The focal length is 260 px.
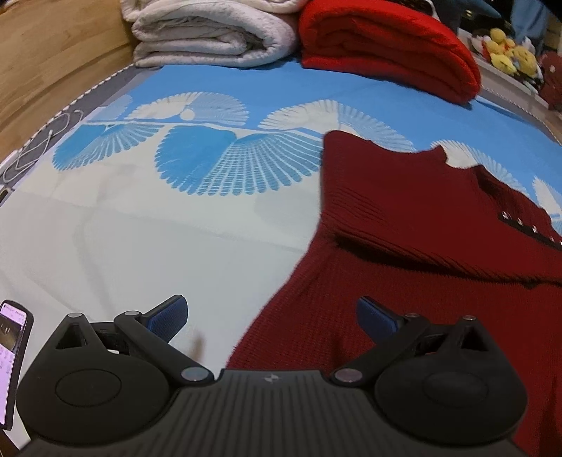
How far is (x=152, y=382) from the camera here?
5.3cm

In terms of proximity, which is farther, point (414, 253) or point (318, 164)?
point (318, 164)

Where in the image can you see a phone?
(12, 358)

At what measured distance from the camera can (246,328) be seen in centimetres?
21.2

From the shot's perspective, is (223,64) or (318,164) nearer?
(318,164)

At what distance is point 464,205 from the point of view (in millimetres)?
287

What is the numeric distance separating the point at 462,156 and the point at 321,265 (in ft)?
1.340

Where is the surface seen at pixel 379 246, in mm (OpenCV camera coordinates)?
(97, 11, 228)

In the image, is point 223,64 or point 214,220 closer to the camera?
point 214,220

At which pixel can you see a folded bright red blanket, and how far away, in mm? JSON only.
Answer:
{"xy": [386, 46], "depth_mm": 525}

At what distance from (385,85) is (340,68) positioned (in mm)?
136

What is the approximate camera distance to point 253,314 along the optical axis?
0.220 metres

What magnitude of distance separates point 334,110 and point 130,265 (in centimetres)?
43.6

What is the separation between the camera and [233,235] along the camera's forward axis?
272mm

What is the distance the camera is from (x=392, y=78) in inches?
24.26

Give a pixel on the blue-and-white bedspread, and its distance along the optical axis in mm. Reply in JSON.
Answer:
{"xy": [175, 229], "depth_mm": 276}

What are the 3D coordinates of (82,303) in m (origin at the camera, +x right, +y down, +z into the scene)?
(-0.201, 0.073, 0.215)

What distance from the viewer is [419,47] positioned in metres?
0.487

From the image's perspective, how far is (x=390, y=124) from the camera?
443 mm

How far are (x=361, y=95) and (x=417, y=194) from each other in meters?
0.364
